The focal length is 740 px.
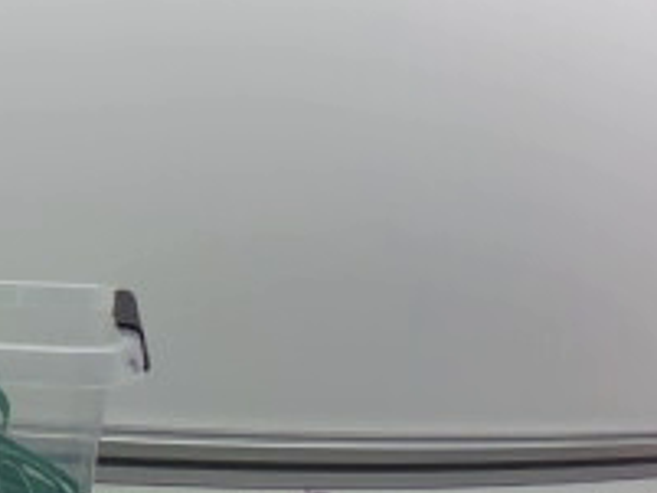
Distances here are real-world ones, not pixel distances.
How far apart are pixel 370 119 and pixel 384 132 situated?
0.016 m

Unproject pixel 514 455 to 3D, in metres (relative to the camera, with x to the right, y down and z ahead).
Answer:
(0.187, 0.188, 0.677)

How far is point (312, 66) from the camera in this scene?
0.636 meters

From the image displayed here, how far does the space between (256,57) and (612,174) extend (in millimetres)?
385

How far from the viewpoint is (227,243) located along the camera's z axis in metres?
0.627

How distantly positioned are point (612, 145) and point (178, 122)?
445 millimetres

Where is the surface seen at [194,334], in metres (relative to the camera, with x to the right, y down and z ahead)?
(-0.114, 0.076, 0.625)

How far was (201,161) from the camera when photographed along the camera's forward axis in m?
0.615

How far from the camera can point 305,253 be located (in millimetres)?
647

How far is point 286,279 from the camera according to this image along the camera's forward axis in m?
0.644

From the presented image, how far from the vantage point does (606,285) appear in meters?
0.745

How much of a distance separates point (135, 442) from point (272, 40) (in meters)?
0.359

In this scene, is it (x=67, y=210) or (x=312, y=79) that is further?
(x=312, y=79)

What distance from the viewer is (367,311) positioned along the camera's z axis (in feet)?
2.193

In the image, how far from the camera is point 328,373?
0.663 metres

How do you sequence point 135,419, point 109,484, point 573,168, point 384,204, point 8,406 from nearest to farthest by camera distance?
point 8,406
point 109,484
point 135,419
point 384,204
point 573,168

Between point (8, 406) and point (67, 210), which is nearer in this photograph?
point (8, 406)
